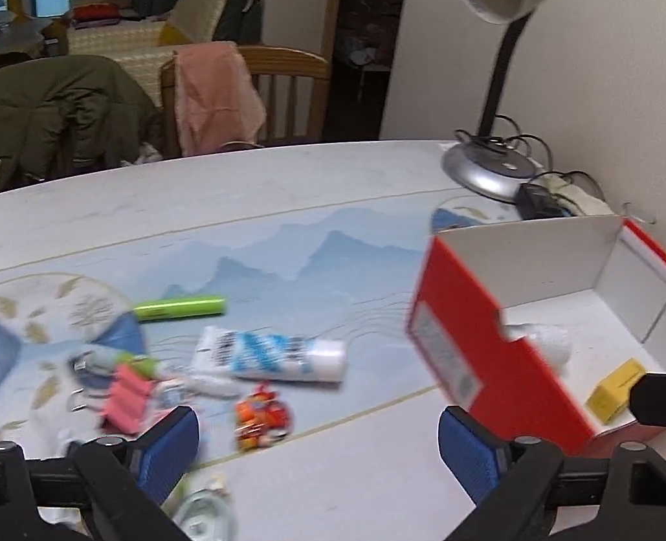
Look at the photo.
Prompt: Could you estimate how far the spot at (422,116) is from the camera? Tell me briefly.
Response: From where the picture was taken, the spot at (422,116) is about 48.2 in away.

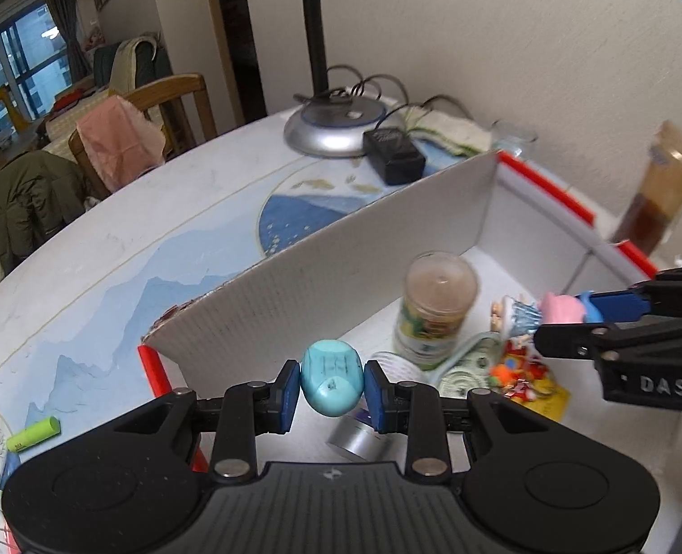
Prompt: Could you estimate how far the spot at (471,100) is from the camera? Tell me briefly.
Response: From where the picture was taken, the spot at (471,100) is about 19.9 in away.

